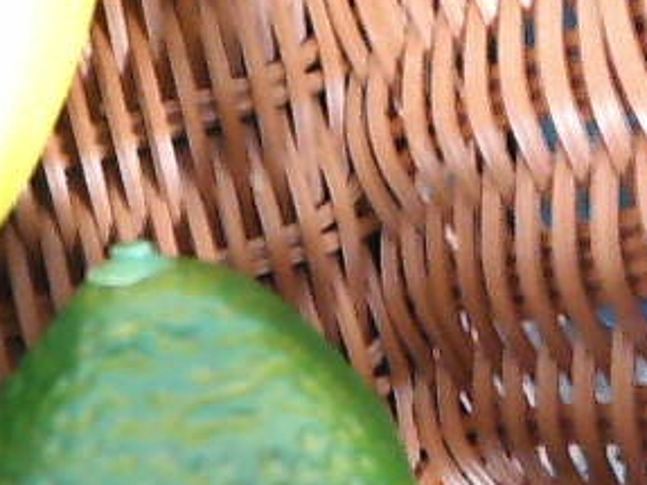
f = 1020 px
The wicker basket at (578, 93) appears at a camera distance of 12.6 cm.
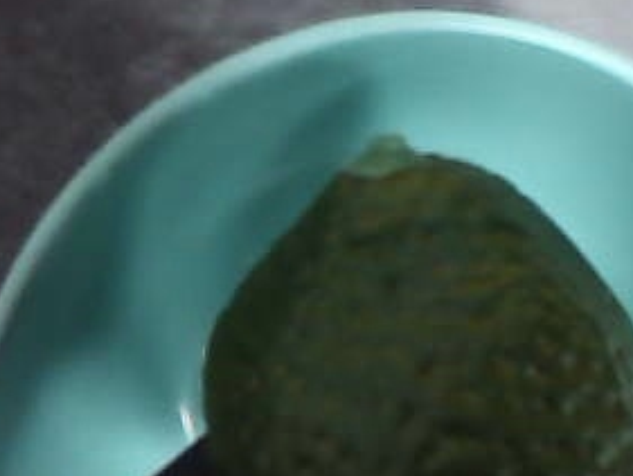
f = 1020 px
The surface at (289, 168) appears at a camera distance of 16.9 cm.
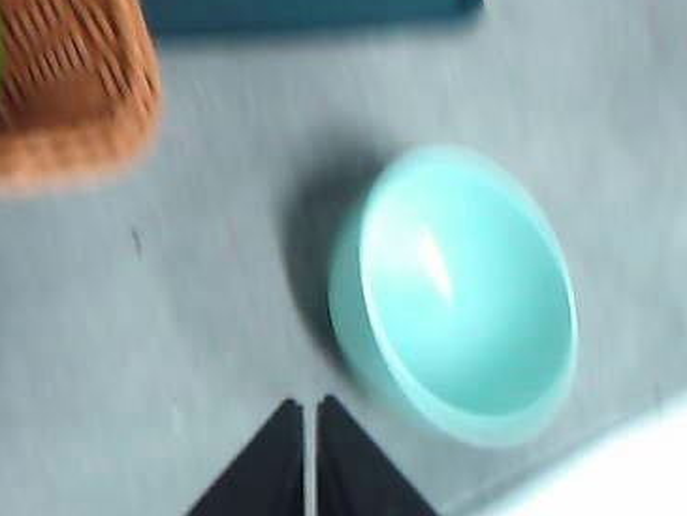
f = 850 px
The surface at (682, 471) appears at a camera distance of 49.7 cm.
